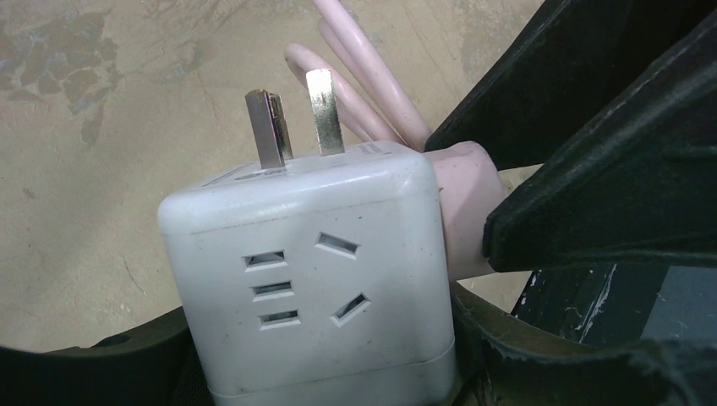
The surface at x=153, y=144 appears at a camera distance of 11.4 in.
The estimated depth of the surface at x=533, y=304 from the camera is 12.6 in.
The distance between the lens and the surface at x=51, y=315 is 10.0 in.
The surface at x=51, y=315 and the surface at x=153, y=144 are 5.6 in apart.
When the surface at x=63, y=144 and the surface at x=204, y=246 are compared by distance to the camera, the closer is the surface at x=204, y=246.
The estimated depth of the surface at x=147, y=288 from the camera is 10.6 in.
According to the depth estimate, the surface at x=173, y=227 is 2.7 in from the camera.
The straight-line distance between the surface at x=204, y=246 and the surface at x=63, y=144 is 11.7 in.
